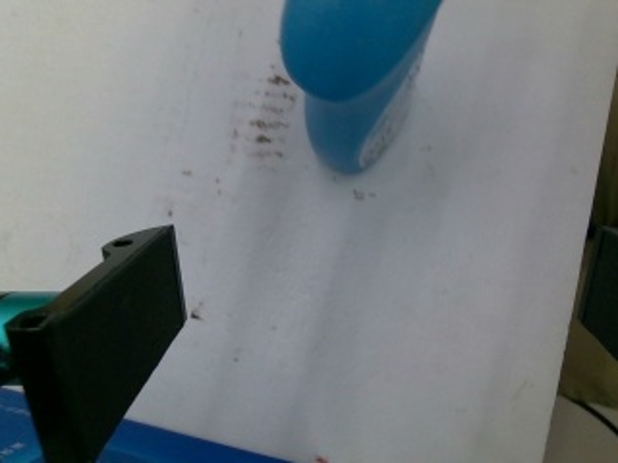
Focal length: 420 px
Input: So which is further, the spot at x=20, y=236 or the bottle seen at x=360, y=78?
Output: The spot at x=20, y=236.
Input: Estimate depth: the spot at x=508, y=361.
Output: ~27.8 cm.
Input: Distance of the spot at x=89, y=112 from the lens?
Output: ~32.7 cm.
Input: Let me know the depth of the spot at x=319, y=224.
Output: ~30.0 cm.
